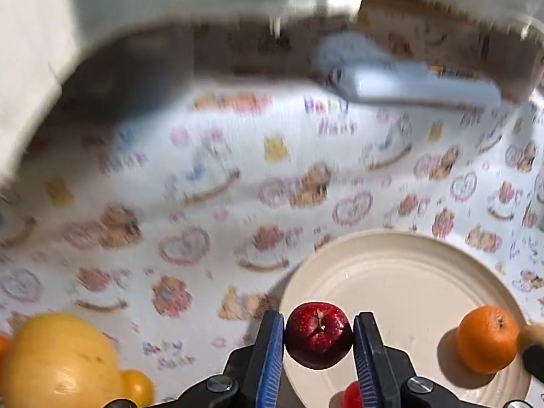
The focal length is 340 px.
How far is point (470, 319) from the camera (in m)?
0.217
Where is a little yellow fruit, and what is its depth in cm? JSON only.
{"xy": [139, 388], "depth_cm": 17.2}
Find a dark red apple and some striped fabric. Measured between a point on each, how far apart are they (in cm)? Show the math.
Dark red apple: pixel (317, 342), depth ~ 12.0 cm
Striped fabric: pixel (97, 6), depth ~ 8.7 cm
Gap in the image plane ~ 15.4 cm
Depth gap = 12.0 - 8.7 = 3.3 cm
Total distance = sqrt(gap in the image plane**2 + depth gap**2) = sqrt(15.4**2 + 3.3**2) = 15.7 cm
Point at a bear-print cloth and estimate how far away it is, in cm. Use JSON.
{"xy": [218, 209], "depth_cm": 21.2}
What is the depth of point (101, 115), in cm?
15.4
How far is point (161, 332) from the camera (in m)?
0.226
